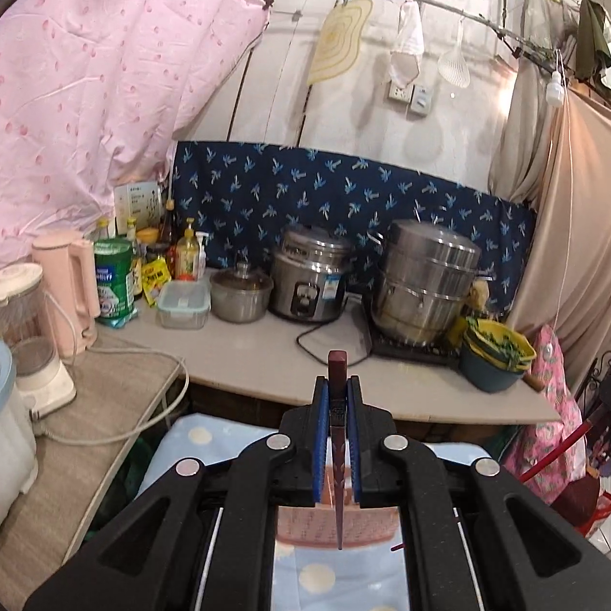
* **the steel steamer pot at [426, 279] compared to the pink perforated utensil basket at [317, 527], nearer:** the pink perforated utensil basket
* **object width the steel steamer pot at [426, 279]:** 25.2 centimeters
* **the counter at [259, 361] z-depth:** 67.8 centimeters
